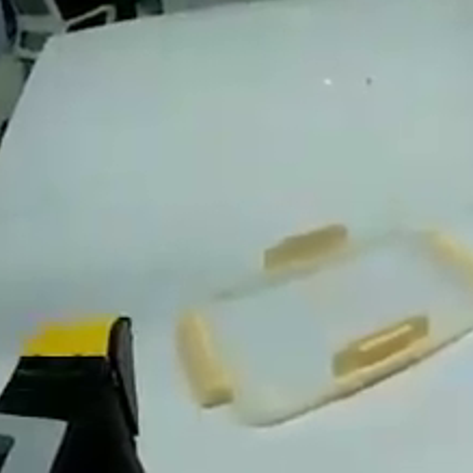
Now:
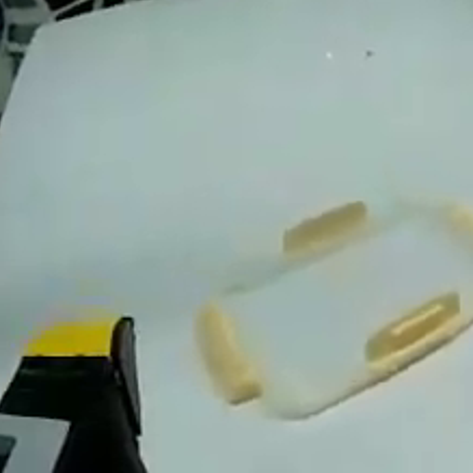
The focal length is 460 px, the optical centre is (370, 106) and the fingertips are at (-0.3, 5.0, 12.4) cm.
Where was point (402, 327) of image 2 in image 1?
[370, 344]
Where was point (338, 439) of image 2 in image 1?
[306, 448]
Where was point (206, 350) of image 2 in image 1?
[184, 354]
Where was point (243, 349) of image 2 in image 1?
[218, 356]
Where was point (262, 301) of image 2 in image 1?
[241, 311]
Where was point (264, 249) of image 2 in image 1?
[251, 264]
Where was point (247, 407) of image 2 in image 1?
[218, 411]
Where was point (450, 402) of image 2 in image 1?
[412, 420]
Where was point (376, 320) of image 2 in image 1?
[345, 336]
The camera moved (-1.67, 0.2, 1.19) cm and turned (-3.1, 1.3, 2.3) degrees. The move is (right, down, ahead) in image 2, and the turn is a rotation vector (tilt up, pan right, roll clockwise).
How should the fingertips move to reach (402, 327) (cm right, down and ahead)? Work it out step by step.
In image 1: (370, 344)
Lens distortion: too large to triangulate
Depth by eye ≈ 21.4 cm
Right of the camera ≈ 1.6 cm
Down from the camera ≈ 11.2 cm
From the fingertips = (right, down, depth) - fingertips = (1.6, 11.2, 21.4) - (-0.3, 5.0, 12.4) = (1.9, 6.2, 9.0) cm
Between the fingers? no
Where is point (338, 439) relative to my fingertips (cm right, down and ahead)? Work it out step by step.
In image 1: (306, 448)
Lens distortion: too large to triangulate
Depth by eye ≈ 18.4 cm
Right of the camera ≈ -1.6 cm
Down from the camera ≈ 16.6 cm
From the fingertips = (right, down, depth) - fingertips = (-1.6, 16.6, 18.4) - (-0.3, 5.0, 12.4) = (-1.3, 11.6, 6.0) cm
Between the fingers? no
